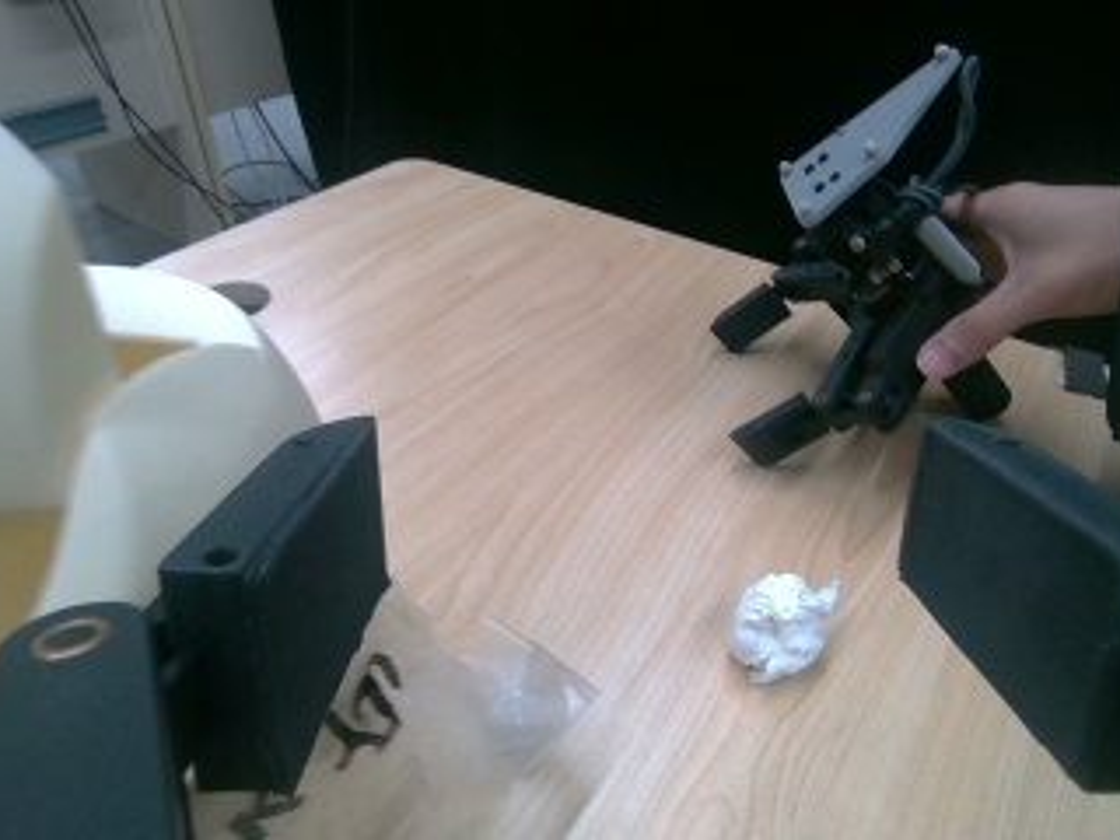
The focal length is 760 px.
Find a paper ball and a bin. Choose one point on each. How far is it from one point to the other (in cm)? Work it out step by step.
Paper ball: at (782, 624), depth ≈ 26.1 cm
Bin: at (15, 404), depth ≈ 9.1 cm
Difference across the image ≈ 15.8 cm
Depth difference = 26.1 - 9.1 = 17.0 cm
Distance = √(difference across the image² + depth difference²) = √(15.8² + 17.0²) = 23.2 cm
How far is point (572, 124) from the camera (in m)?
1.12
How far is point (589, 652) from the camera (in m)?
0.28
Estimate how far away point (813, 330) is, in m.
0.45
